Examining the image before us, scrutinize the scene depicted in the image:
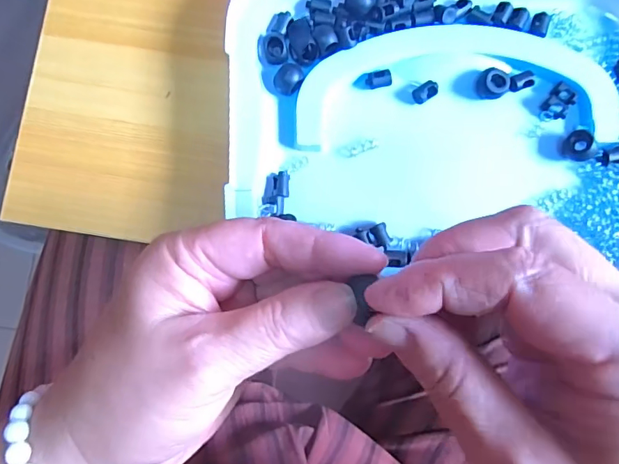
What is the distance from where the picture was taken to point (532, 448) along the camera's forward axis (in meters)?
0.133

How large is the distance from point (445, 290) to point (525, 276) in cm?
2.1

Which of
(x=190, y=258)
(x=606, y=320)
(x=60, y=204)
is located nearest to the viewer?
(x=606, y=320)

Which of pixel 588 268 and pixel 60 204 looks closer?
pixel 588 268

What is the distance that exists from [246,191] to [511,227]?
0.477 feet

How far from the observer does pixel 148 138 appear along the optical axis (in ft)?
0.920

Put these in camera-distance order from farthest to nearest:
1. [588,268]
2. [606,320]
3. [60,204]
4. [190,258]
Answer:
[60,204]
[190,258]
[588,268]
[606,320]

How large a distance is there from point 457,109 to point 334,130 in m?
0.076

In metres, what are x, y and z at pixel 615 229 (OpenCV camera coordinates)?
(0.172, -0.002, 0.272)

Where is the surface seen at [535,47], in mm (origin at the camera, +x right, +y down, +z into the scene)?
(137, -112, 288)

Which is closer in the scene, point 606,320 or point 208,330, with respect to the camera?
point 606,320

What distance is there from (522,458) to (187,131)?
9.10 inches

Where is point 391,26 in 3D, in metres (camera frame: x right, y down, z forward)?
(0.049, -0.124, 0.283)

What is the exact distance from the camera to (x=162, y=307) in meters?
0.166

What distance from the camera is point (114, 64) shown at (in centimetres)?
28.8

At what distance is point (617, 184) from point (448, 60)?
12.0 cm

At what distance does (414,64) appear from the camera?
285 mm

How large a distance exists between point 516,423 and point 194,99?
0.770 feet

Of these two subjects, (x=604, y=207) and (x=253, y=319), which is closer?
(x=253, y=319)

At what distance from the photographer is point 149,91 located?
0.933ft

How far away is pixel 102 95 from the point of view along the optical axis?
0.285 meters

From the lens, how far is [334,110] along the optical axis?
27.8cm

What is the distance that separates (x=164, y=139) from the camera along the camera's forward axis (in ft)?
0.919
